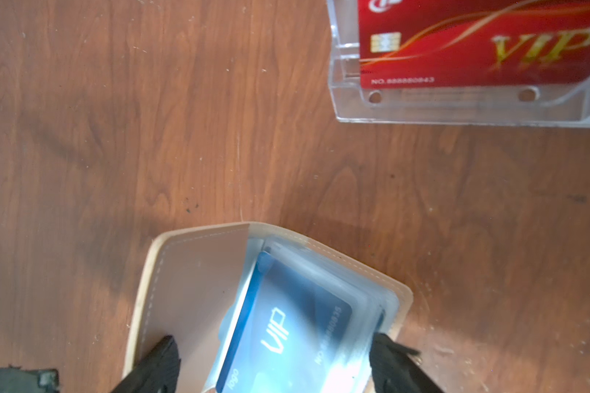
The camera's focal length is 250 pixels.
Query: If this photo were rotated 90 degrees clockwise, would the red VIP card at x=430, y=39 end up below or above the blue credit card at x=294, y=319?
(A) below
(B) above
Result: A
Query: If this photo were printed as a transparency, would the red VIP card at x=430, y=39 appear on the right or left when viewed face-up?
(A) left
(B) right
Result: B
Query: If you slide a card upward over the picture from the bottom, which of the red VIP card at x=430, y=39 or the blue credit card at x=294, y=319 disappears sooner?
(A) the blue credit card
(B) the red VIP card
Result: A
